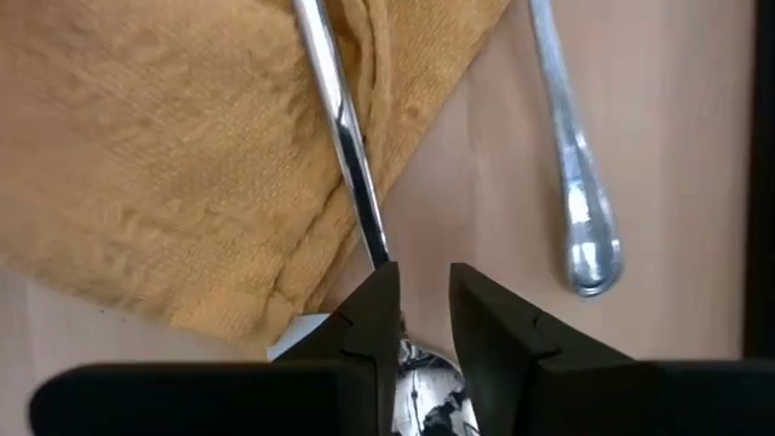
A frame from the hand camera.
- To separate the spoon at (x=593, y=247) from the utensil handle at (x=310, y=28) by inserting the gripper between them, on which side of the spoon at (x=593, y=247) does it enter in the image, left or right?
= left
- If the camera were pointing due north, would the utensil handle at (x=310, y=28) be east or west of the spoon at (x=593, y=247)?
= west
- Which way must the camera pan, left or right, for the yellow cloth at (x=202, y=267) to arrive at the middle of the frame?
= left
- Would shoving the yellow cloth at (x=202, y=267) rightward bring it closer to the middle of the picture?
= yes
